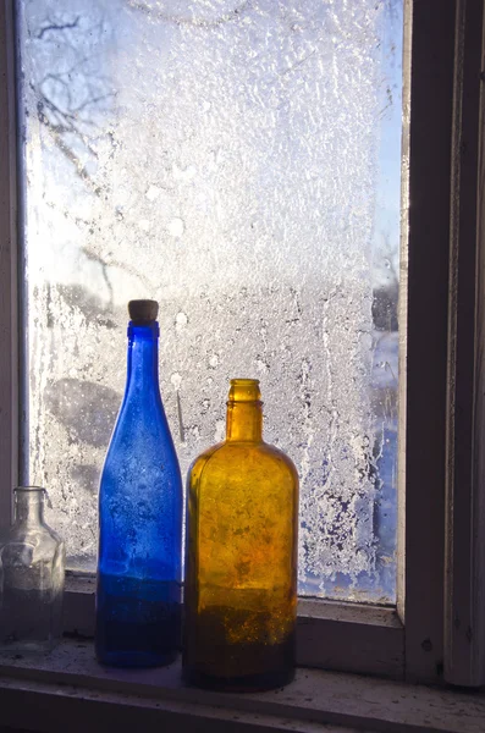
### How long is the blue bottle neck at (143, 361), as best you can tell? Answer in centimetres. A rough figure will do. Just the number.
6

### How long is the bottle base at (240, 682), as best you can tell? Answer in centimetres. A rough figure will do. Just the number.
9

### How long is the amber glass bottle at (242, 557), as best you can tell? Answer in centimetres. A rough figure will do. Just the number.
26

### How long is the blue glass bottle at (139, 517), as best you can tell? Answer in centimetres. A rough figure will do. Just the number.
32

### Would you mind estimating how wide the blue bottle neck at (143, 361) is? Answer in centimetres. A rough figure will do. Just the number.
3

